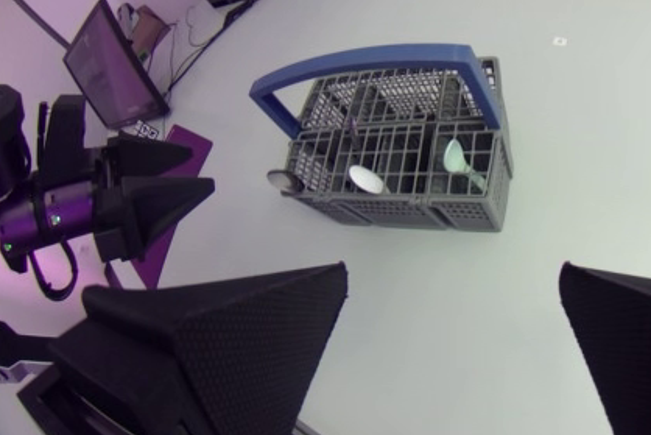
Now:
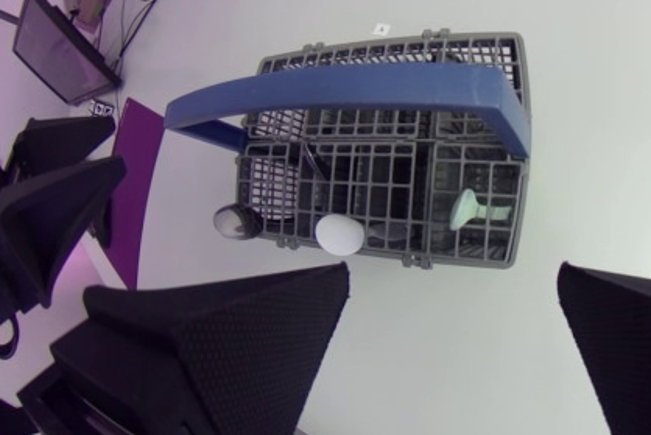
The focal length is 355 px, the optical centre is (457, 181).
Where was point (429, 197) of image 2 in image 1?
[431, 156]
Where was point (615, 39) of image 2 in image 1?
[582, 76]
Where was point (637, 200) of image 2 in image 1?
[603, 192]
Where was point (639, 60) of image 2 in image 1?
[601, 89]
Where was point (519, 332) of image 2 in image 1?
[506, 305]
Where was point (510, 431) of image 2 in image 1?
[499, 408]
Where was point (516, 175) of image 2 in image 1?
[491, 139]
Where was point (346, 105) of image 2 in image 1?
[386, 63]
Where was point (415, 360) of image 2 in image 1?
[413, 335]
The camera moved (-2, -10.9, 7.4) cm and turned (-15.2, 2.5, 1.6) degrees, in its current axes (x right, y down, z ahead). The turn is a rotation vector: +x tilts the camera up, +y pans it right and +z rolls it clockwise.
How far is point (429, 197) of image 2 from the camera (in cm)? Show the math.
Match in image 1: (431, 156)
Lens distortion: small
Without the rotation = (431, 156) rotated by (15.2, -2.5, -1.6) degrees = (411, 58)
Shift in y = 58 − 197 = -139 px
Pixels from centre = 58 − 181 = -123 px
Depth = (focal length × move down − pixels from centre × move ahead) ÷ shift = (355 × (-10.9) − (-123) × 7.4) ÷ (-139) = (-3869.5 − (-910.2)) ÷ (-139) = -2959.3 ÷ (-139) = 21.3 cm
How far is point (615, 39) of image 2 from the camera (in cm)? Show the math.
Match in image 1: (582, 76)
Lens distortion: too large to triangulate
Depth ≈ 31.6 cm
